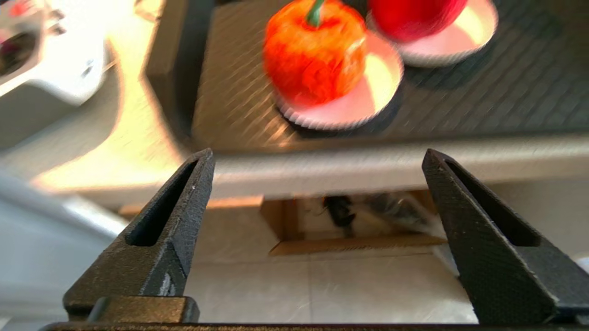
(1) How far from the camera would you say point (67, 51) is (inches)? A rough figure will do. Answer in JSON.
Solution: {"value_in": 9}
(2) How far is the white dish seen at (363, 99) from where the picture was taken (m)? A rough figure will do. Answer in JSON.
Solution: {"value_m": 0.23}
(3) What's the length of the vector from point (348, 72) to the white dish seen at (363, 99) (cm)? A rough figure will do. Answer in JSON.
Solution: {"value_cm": 3}
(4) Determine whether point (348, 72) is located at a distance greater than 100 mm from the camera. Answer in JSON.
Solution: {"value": true}
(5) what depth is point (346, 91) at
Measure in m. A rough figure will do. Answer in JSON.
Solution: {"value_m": 0.22}
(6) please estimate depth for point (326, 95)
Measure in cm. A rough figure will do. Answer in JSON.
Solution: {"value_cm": 22}
